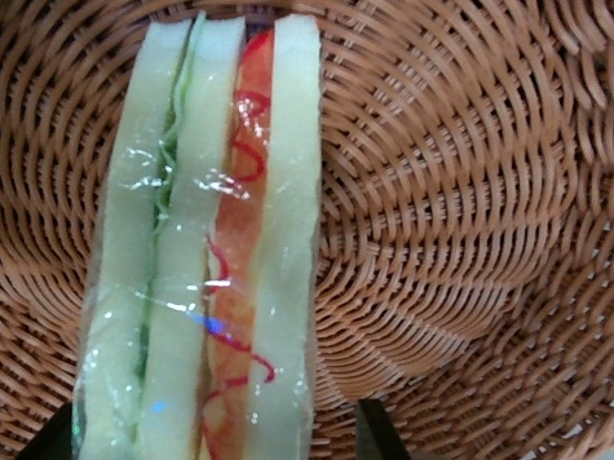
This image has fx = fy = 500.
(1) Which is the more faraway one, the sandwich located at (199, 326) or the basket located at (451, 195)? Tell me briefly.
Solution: The basket sits farther back.
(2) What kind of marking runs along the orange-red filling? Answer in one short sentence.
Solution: A squiggly red line runs along the filling.
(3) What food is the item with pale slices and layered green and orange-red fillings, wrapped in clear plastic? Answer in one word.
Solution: Sandwich
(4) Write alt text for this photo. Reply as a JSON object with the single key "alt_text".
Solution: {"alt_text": "A sandwich in clear plastic wrap lying in a brown woven wicker basket, seen from above."}
